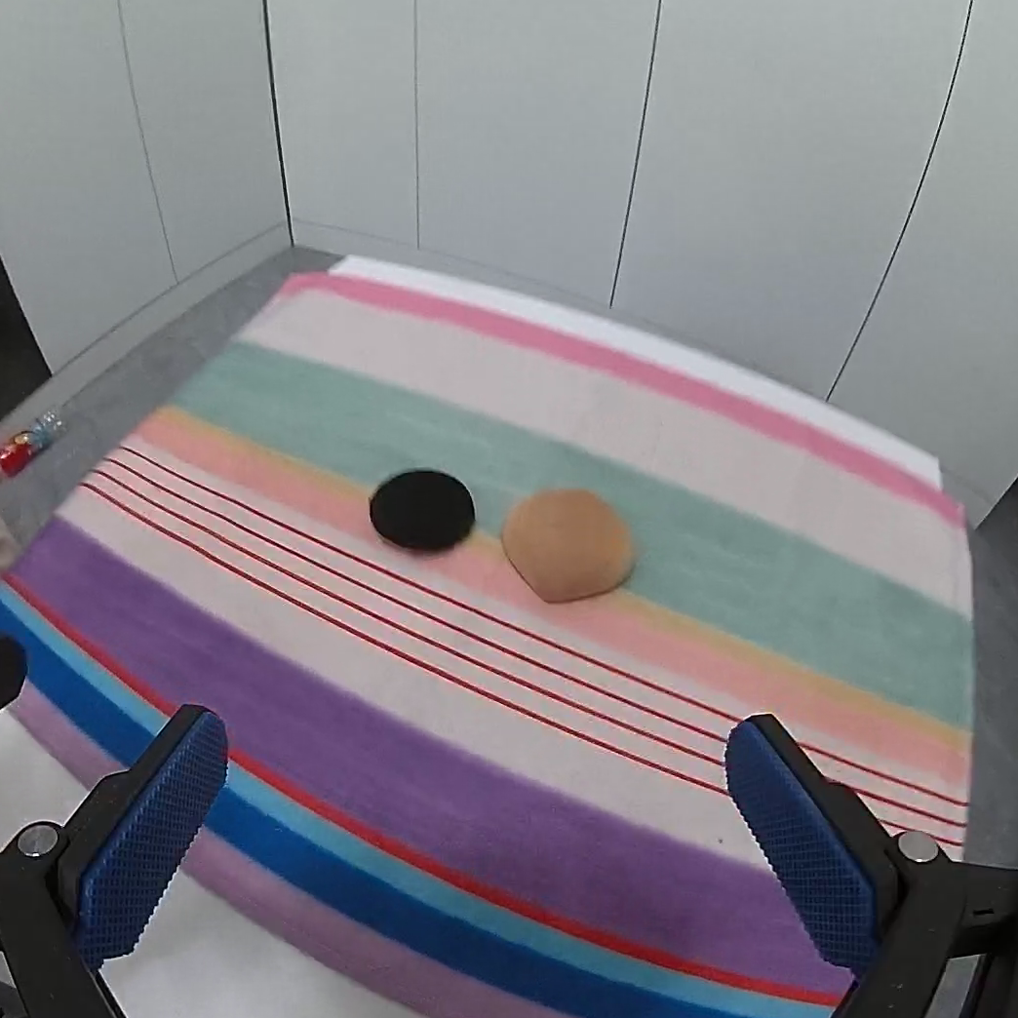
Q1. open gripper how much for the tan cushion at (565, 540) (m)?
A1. 0.064 m.

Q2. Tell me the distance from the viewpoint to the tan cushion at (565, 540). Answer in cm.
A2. 30.2 cm.

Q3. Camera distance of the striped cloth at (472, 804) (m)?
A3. 0.237 m.

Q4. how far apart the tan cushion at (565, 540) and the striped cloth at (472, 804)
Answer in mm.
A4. 138 mm.

